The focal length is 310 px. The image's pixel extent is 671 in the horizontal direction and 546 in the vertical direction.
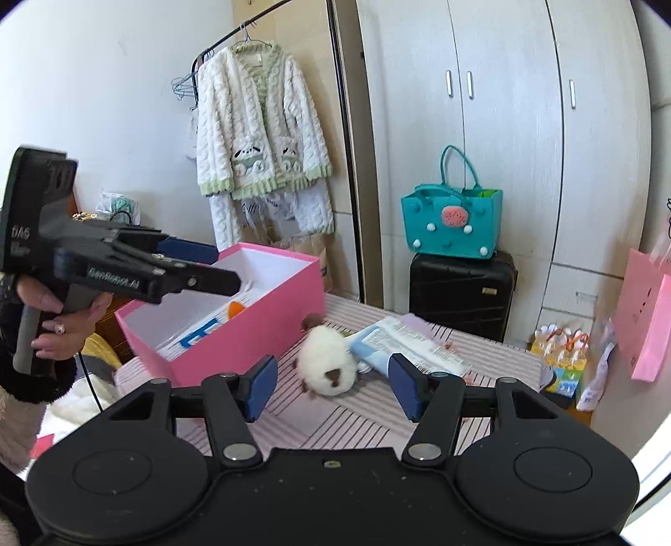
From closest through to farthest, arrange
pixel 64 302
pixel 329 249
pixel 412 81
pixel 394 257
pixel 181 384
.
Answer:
1. pixel 64 302
2. pixel 181 384
3. pixel 412 81
4. pixel 394 257
5. pixel 329 249

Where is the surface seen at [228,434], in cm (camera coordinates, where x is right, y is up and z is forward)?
(-2.2, -3.1, 6.1)

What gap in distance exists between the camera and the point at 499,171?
901mm

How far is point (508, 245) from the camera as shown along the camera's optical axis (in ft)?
3.305

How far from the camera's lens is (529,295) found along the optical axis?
3.406 ft

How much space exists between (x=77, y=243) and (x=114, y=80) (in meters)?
1.651

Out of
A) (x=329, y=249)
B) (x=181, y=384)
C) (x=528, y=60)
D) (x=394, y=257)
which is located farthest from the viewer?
(x=329, y=249)

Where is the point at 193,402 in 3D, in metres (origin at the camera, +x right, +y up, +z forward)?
(-0.041, -0.033, 0.082)

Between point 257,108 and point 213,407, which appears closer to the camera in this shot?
point 213,407

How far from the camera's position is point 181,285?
0.184 meters

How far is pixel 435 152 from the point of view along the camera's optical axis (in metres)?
1.001

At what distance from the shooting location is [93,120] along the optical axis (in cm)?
102.6

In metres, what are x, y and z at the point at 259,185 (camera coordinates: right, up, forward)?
(-0.279, 0.411, 1.150)

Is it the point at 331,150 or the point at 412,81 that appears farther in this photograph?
the point at 331,150

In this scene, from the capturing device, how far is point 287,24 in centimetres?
111.0

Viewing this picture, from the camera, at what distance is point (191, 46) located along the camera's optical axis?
122.5cm

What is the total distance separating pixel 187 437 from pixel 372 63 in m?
1.255

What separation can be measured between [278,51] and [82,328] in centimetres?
132.4

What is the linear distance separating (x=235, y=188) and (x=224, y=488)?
122.4cm

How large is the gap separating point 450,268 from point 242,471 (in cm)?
99.4

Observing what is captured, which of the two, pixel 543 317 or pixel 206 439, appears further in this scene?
pixel 543 317

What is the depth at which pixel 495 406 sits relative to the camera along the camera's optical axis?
7.5cm

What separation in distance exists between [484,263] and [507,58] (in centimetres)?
71.6
